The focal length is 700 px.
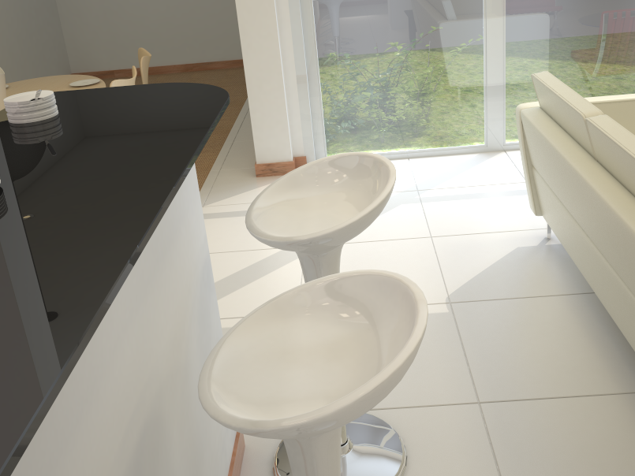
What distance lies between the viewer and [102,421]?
125 centimetres

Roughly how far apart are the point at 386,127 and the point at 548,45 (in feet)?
4.11

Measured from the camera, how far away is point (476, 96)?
4853 millimetres

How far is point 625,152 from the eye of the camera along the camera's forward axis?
2207 millimetres

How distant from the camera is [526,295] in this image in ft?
10.5

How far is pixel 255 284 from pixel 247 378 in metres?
2.21

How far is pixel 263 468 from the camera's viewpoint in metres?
2.40

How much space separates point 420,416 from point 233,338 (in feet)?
4.24

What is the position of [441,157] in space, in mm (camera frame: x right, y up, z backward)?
(897, 585, -5008)

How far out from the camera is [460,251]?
12.0 ft

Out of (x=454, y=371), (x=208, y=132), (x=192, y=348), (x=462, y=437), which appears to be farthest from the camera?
(x=454, y=371)

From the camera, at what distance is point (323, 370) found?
1.35 metres

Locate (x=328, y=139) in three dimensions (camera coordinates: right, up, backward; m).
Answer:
(0.08, 0.72, -5.02)

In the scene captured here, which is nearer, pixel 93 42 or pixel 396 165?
pixel 396 165

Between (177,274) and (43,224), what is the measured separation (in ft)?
1.79

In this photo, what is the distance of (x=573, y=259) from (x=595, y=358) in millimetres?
515

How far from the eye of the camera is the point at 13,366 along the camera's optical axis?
0.87 m

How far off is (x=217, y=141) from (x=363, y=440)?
395 cm

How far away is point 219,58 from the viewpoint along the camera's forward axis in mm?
8793

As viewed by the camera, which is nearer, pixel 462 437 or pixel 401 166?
pixel 462 437

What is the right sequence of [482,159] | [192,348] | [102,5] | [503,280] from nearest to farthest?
[192,348]
[503,280]
[482,159]
[102,5]

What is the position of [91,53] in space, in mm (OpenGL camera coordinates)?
(-2880, 2359, -8808)
